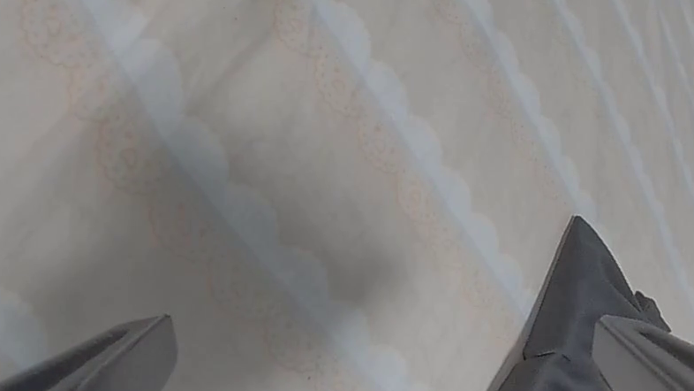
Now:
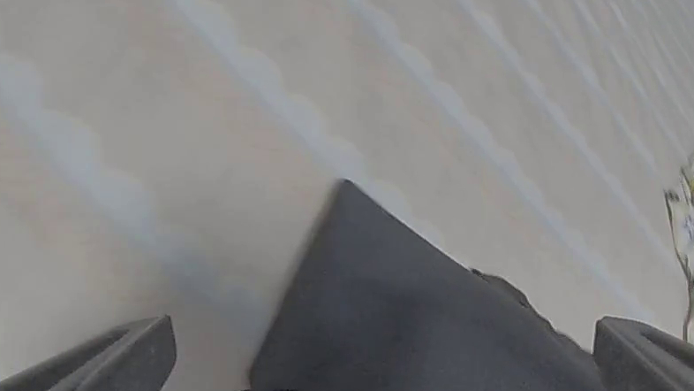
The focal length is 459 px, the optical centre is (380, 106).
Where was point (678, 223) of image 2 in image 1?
out of view
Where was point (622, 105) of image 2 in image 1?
out of view
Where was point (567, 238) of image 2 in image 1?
[679, 274]
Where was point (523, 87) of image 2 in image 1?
[672, 151]
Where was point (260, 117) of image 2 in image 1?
[548, 174]
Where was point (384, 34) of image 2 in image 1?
[609, 107]
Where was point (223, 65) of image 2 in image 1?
[531, 132]
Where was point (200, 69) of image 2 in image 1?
[520, 135]
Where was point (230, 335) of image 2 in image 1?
[520, 335]
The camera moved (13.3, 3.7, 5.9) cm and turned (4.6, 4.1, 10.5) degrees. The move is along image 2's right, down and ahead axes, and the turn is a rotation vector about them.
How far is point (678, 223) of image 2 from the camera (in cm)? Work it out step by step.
In image 1: out of view, so can't triangulate
Estimated depth ≈ 39.8 cm
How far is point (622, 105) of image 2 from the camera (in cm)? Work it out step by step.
In image 1: out of view, so can't triangulate
Estimated depth ≈ 41.1 cm
